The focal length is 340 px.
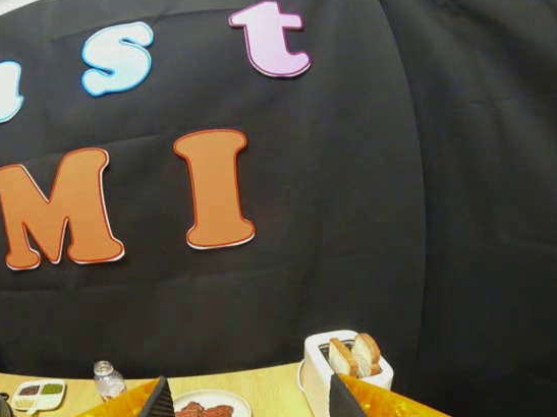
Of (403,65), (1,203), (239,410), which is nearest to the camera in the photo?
(239,410)

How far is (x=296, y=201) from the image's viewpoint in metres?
0.785

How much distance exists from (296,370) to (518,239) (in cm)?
64.0

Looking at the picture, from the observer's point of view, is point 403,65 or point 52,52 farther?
point 403,65

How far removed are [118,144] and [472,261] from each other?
0.922 m

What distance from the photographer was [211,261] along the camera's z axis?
29.83 inches

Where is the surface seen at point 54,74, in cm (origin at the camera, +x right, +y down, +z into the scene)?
(-56.6, -41.9, 63.6)

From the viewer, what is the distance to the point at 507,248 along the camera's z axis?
612 mm

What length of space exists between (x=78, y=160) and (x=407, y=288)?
955 millimetres

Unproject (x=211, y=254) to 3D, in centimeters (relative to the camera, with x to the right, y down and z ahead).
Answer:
(-16.0, 12.5, 75.7)

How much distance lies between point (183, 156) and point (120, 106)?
21.9cm

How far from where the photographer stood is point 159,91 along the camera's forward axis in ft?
2.314

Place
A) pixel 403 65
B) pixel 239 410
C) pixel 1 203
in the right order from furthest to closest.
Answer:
pixel 403 65, pixel 1 203, pixel 239 410

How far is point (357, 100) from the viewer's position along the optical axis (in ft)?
2.628

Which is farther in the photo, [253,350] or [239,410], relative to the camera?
[253,350]

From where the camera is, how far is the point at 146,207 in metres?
0.721

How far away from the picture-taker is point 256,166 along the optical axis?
76.2 centimetres

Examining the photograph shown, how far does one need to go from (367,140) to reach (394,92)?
7.79 inches

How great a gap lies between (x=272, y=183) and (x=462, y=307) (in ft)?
2.025

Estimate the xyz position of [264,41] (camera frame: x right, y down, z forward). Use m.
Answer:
(-0.025, -0.497, 0.747)

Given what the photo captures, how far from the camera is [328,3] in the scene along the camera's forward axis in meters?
0.781

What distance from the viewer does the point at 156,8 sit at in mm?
683
